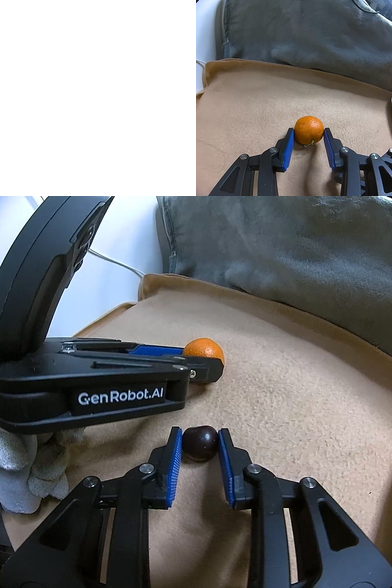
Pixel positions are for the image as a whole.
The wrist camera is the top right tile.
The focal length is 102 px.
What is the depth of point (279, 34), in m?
0.146
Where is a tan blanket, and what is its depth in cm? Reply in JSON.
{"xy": [253, 102], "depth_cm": 13.9}
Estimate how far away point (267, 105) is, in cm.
14.3
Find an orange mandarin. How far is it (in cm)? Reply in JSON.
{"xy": [309, 130], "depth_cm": 10.8}
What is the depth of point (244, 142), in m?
0.103
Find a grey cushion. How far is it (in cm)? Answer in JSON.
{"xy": [319, 31], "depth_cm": 13.3}
